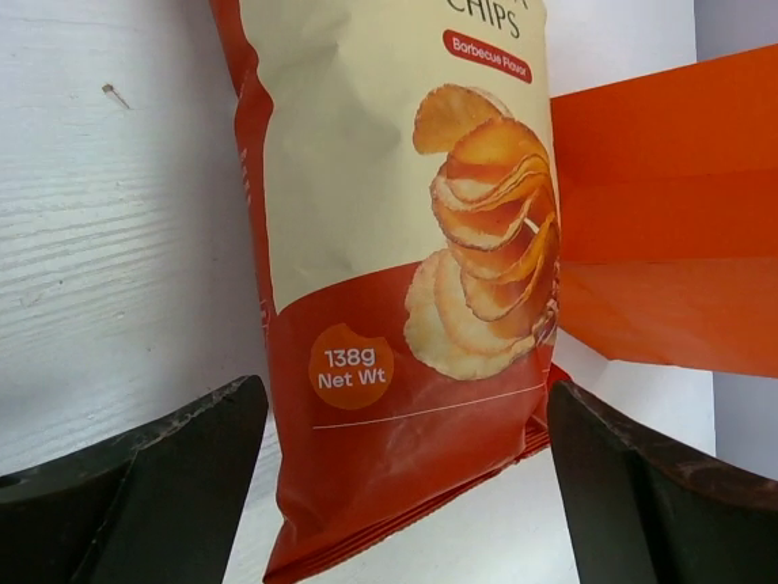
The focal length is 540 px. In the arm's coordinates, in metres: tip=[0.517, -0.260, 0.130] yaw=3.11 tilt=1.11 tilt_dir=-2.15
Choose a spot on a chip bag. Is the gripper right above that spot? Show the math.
Chip bag: at (395, 116)
Spot straight below the gripper: (353, 384)
Gap right in the image ≈ 0.009 m
Gap up in the image ≈ 0.083 m
Image right, in the arm's axes = (cos(yaw), sin(yaw)) = (cos(3.11), sin(3.11)) = (-1.000, 0.032)
Image up, in the arm's axes = (-sin(yaw), cos(yaw)) = (-0.032, -1.000)
Move = gap right * image right + gap up * image up = 0.009 * (-1.000, 0.032) + 0.083 * (-0.032, -1.000) = (-0.012, -0.083) m
New position = tip + move = (0.517, -0.260) + (-0.012, -0.083) = (0.505, -0.343) m
Length of the move = sqrt((-0.012)^2 + (-0.083)^2) = 0.084 m
Lined up (within 0.02 m)? 0.084 >= 0.02, so no
